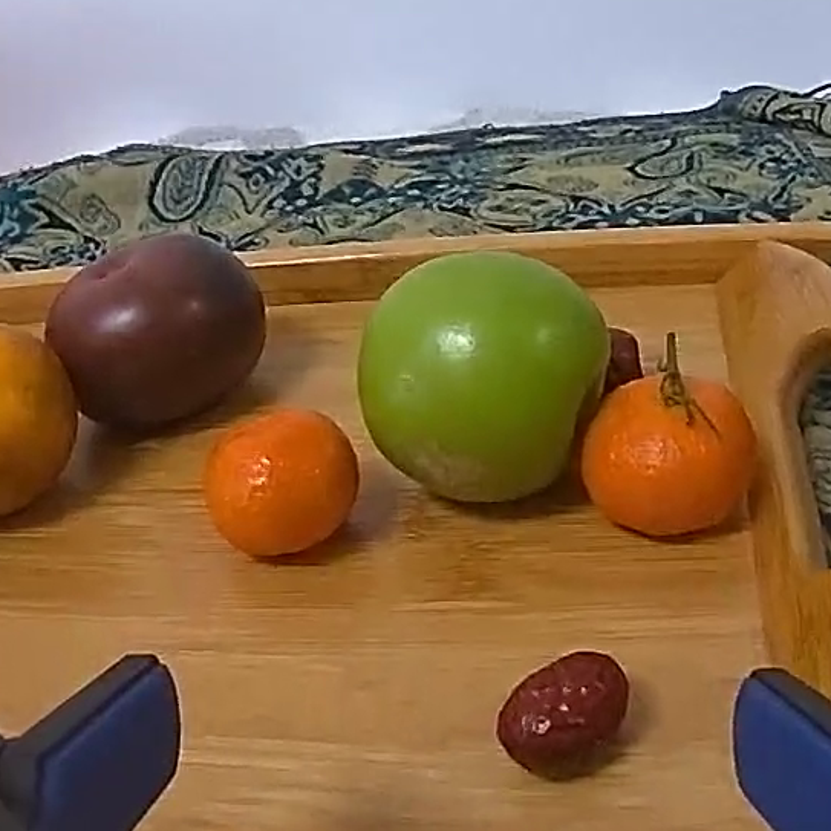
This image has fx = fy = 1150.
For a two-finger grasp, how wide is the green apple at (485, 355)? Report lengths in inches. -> 2.1 inches.
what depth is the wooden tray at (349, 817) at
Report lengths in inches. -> 7.9 inches.
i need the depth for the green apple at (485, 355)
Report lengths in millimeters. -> 248 millimeters.
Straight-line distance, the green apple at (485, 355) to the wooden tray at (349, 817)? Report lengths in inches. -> 4.0 inches.
